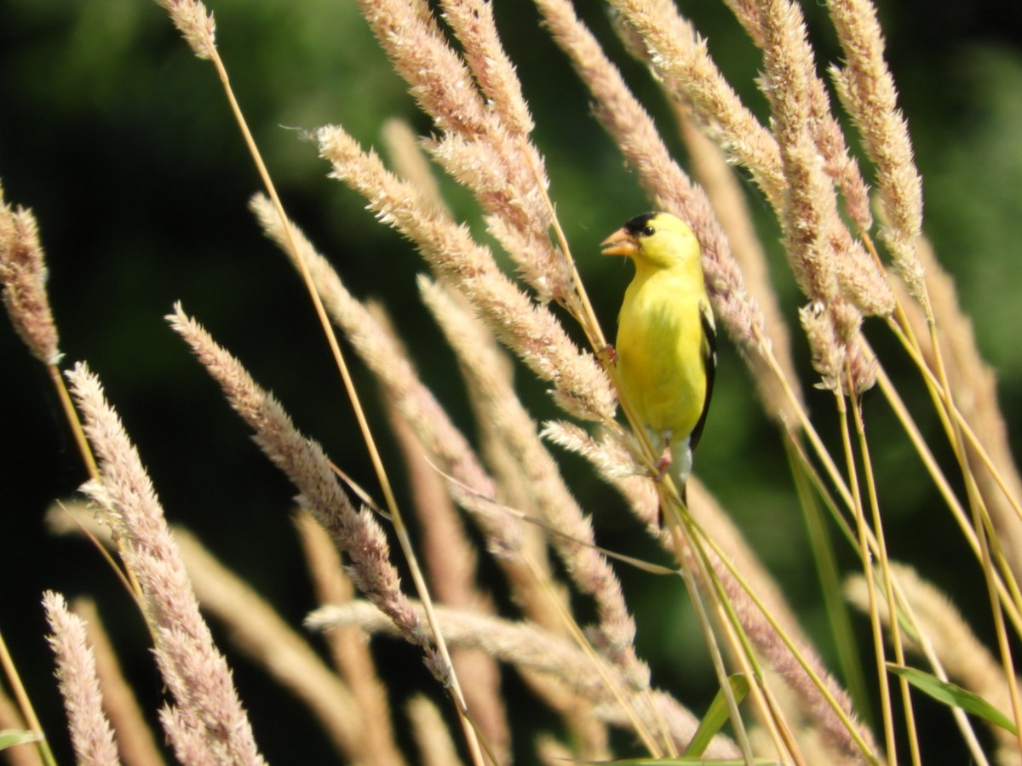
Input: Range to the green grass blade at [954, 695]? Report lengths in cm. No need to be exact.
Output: 57 cm
